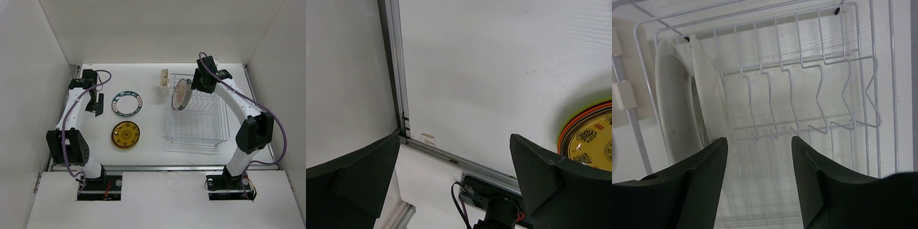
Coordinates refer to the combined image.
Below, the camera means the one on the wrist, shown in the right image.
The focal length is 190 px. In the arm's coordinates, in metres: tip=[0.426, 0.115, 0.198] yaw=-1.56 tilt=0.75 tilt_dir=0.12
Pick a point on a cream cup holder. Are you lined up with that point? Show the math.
Cream cup holder: pixel (621, 95)
Going straight down, the gripper lands at: (773, 115)
Gap right in the image ≈ -0.153 m
Gap up in the image ≈ 0.037 m
Image right, in the arm's axes = (cos(yaw), sin(yaw)) = (cos(-1.56), sin(-1.56)) = (0.011, -1.000)
Image up, in the arm's axes = (-sin(yaw), cos(yaw)) = (1.000, 0.011)
Move = gap right × image right + gap up × image up = -0.153 × (0.011, -1.000) + 0.037 × (1.000, 0.011) = (0.035, 0.153) m
New position = tip + move = (0.426, 0.115) + (0.035, 0.153) = (0.461, 0.268) m
Distance to move = √(0.035² + 0.153²) = 0.157 m
Lined up (within 0.02 m)? 0.157 ≥ 0.02, so no
